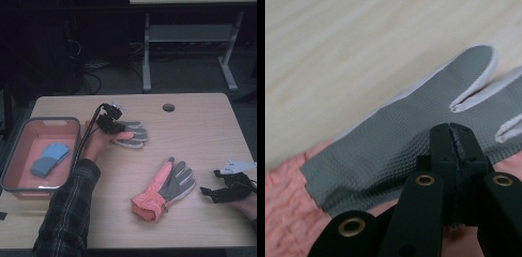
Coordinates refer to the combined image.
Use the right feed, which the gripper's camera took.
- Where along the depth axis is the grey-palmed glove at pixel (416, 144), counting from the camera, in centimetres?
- Approximately 12.3 centimetres
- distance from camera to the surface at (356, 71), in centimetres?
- Approximately 17.2 centimetres
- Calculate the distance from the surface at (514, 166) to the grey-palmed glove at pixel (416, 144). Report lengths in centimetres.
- Approximately 5.0 centimetres
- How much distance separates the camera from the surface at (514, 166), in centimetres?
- Approximately 10.3 centimetres
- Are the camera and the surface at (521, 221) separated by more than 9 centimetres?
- No
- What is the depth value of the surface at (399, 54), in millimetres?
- Approximately 171 millimetres
